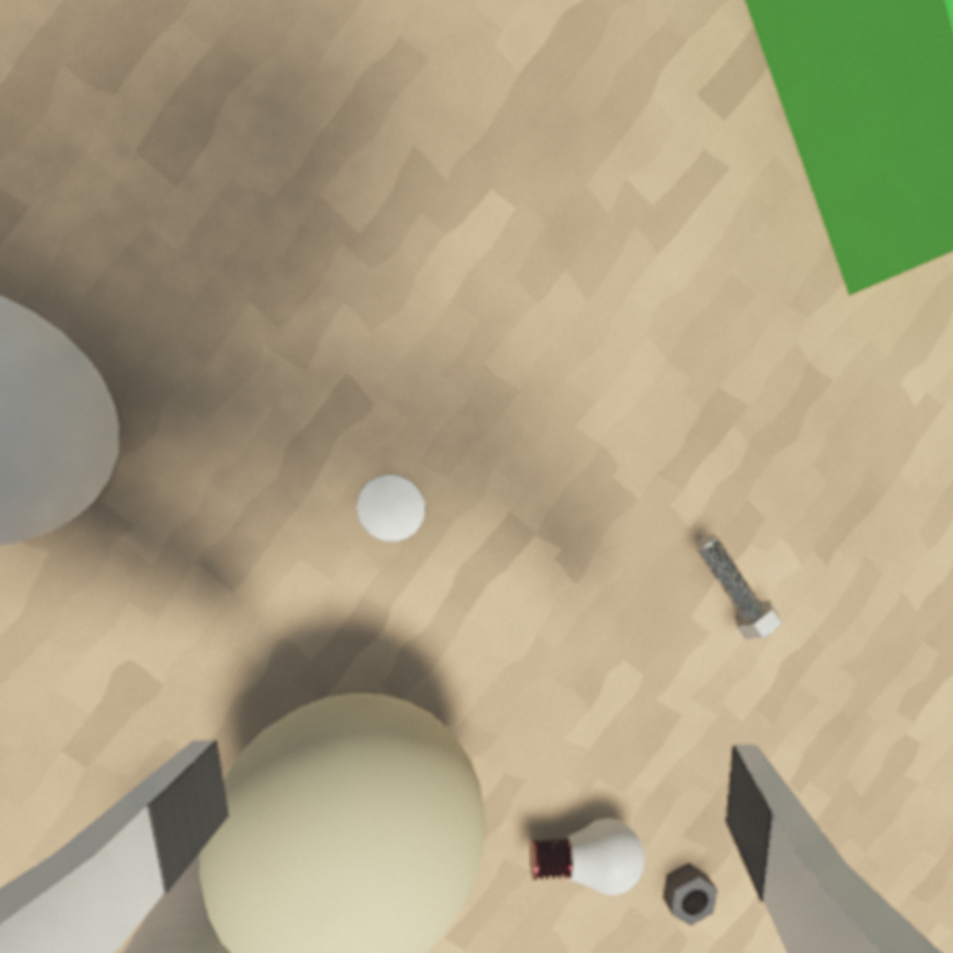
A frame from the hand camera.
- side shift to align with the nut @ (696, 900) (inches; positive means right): 3
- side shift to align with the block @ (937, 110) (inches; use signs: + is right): 4
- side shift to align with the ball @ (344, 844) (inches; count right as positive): -1
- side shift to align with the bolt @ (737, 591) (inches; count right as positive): 3
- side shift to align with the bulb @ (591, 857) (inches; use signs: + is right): 1
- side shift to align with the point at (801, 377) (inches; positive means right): 4
